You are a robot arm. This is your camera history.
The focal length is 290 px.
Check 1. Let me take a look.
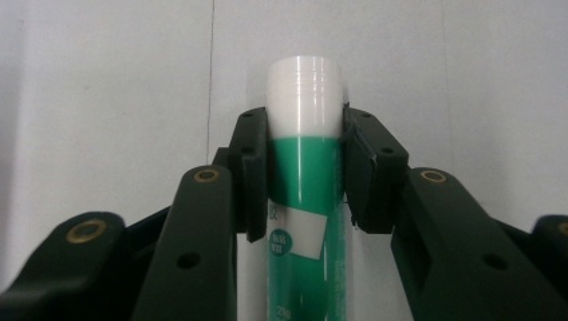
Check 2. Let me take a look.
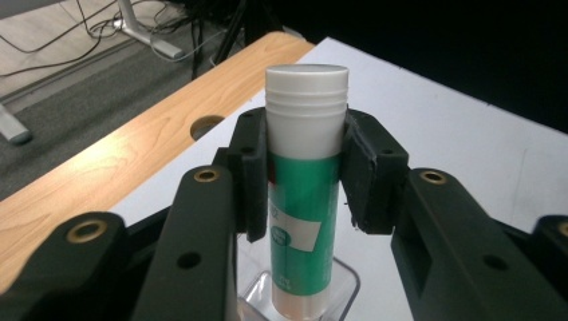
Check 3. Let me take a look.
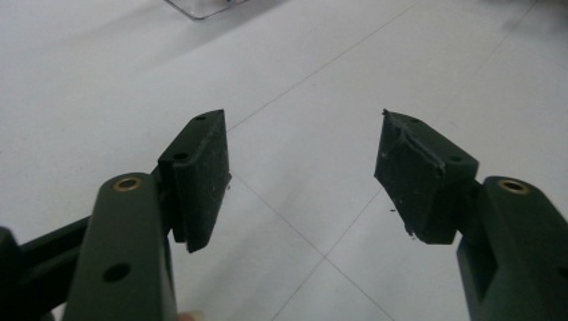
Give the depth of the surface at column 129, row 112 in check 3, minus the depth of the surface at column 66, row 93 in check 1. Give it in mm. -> 58
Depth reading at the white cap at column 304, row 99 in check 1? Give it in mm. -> 80
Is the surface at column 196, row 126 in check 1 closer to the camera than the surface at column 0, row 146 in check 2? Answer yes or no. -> yes
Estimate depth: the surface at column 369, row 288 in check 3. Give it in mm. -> 140
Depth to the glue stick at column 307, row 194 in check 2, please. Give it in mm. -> 101
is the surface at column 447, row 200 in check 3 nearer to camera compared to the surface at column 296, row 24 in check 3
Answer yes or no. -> yes
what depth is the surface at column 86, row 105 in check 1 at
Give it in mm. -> 121
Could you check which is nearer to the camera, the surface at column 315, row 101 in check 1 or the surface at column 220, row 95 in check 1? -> surface at column 315, row 101 in check 1
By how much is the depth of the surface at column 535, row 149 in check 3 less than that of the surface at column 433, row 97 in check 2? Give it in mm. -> 179
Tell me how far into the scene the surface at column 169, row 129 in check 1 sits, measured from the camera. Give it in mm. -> 116
